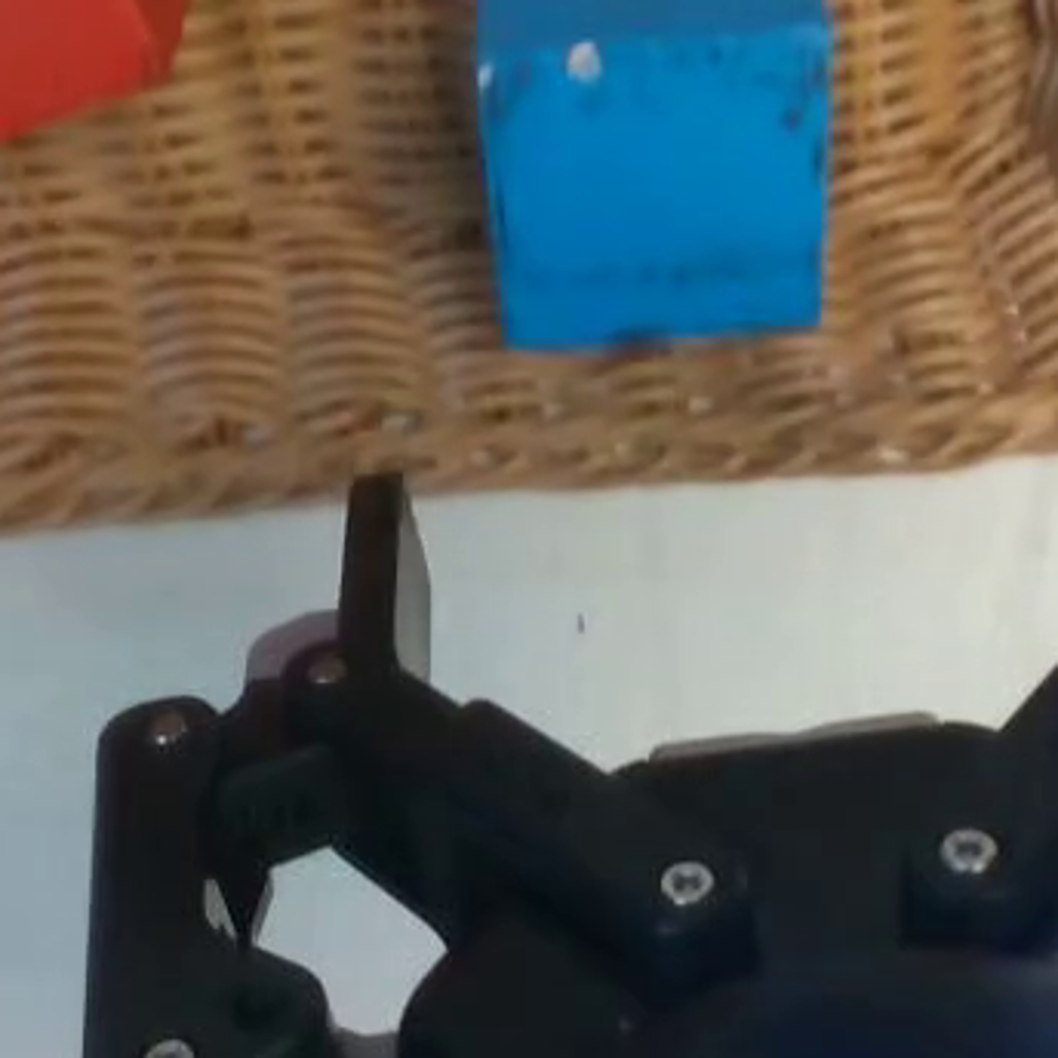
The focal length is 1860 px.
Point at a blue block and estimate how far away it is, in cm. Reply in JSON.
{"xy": [650, 75], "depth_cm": 25.3}
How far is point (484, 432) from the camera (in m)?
0.31
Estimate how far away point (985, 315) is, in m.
0.32
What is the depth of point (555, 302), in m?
0.28
